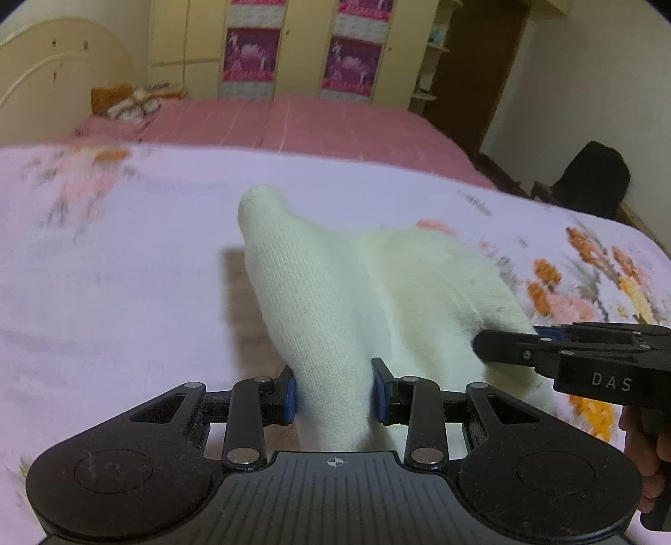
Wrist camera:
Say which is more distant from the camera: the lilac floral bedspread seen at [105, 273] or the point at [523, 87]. the point at [523, 87]
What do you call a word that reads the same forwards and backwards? It is called a palindrome.
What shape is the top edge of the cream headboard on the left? A rounded arch
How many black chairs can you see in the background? There is one black chair.
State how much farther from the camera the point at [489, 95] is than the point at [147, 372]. approx. 90.3 in
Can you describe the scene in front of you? I'm looking at a bedroom, with a pale cloth bunched up between my gripper's fingers over a light surface with a floral print. Behind it are a pink-covered bed, cream cupboards with pink and purple pictures on them, and a dark chair by the wall on the right.
